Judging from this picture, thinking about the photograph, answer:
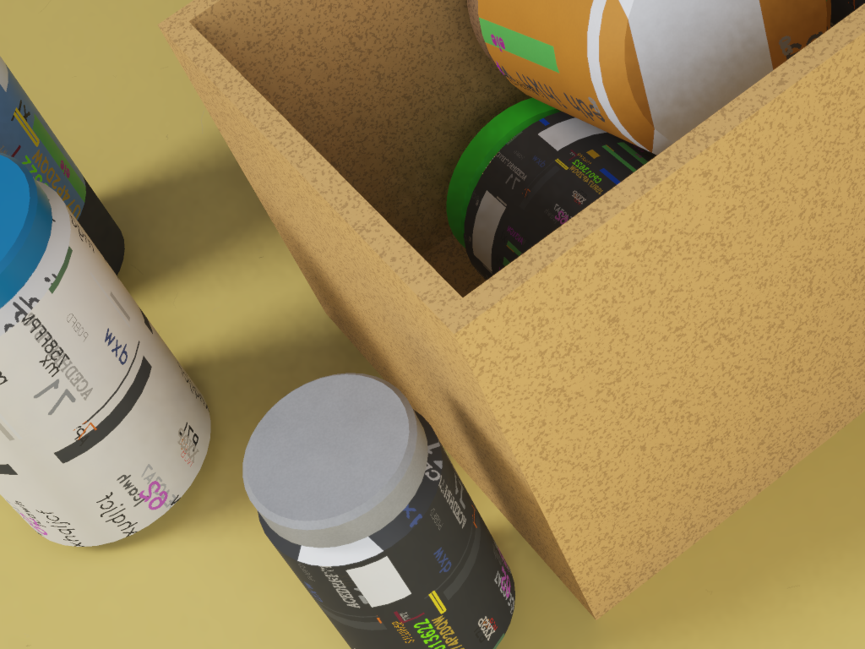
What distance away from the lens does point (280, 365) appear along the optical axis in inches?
27.79

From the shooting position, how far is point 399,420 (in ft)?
1.71

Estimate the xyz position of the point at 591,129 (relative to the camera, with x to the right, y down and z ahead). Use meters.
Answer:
(0.060, -0.073, 0.622)

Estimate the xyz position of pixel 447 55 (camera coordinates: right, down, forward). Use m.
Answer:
(0.006, -0.107, 0.659)

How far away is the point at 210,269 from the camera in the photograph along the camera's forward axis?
2.478 feet

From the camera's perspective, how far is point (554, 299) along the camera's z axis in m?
0.47

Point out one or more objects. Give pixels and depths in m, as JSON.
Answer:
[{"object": "jar", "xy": [377, 519], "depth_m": 0.509}]

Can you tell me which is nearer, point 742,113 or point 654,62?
point 742,113

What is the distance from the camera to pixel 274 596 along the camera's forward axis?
63.4 centimetres

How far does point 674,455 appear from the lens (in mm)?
553

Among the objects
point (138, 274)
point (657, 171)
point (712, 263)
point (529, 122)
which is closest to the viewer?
point (657, 171)

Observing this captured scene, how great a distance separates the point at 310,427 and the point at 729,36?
18.5 cm

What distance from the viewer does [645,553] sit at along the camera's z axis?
0.58 m

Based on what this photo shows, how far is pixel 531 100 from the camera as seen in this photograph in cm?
64.3

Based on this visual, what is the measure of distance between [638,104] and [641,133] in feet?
0.04

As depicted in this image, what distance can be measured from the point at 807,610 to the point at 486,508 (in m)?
0.13

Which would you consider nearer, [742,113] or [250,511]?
[742,113]

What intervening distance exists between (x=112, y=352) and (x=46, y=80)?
0.31m
